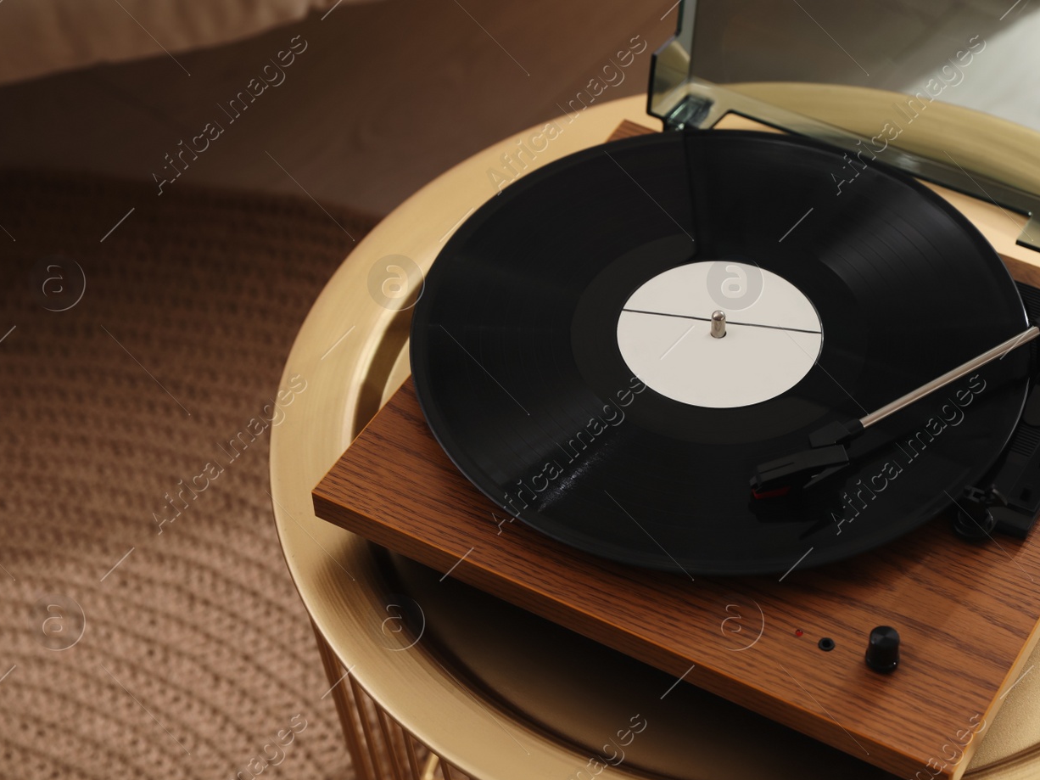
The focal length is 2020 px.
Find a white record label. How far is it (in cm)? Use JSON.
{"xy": [729, 359], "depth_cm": 100.2}
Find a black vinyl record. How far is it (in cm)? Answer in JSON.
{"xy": [705, 396], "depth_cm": 98.7}
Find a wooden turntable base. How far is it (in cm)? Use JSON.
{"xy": [794, 610], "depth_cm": 91.5}
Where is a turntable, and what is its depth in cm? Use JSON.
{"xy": [769, 428], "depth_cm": 96.9}
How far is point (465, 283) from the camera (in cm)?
103.1
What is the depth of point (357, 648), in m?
1.00
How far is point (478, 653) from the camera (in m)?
1.00
